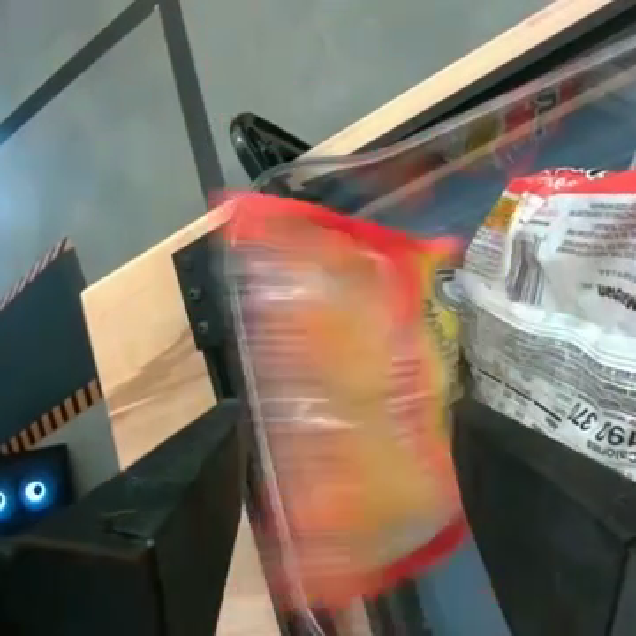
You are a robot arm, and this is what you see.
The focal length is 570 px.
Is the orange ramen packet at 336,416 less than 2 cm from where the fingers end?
No.
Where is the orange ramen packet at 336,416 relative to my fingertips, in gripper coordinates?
Right: 0.1 cm, down: 2.5 cm, forward: 4.7 cm.
